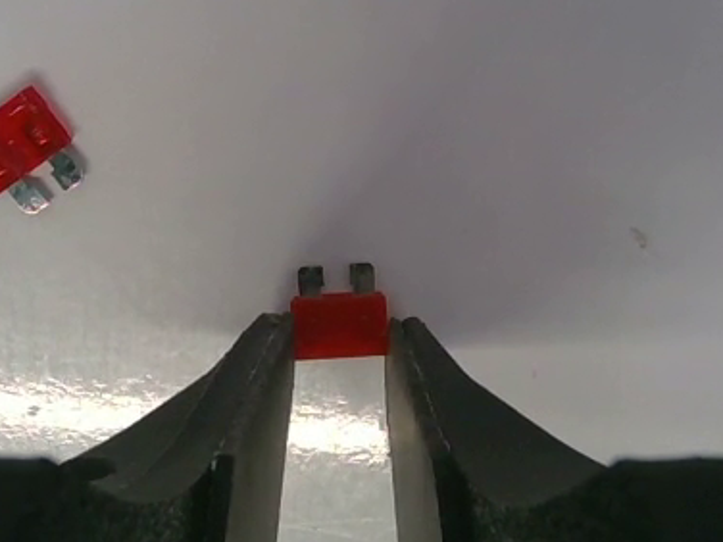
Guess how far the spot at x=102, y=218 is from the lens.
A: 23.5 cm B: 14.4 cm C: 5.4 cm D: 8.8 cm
B

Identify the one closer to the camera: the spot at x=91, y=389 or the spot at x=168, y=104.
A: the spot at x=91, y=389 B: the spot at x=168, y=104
B

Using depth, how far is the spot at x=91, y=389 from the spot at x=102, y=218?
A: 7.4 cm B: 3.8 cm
B

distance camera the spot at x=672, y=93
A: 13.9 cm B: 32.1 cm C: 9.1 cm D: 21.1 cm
A

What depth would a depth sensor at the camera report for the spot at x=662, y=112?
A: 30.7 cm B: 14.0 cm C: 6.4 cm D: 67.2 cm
B

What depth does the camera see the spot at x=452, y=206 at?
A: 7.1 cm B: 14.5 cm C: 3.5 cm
B

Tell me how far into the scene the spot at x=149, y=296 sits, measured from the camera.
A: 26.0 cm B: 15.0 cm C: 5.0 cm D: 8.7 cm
B

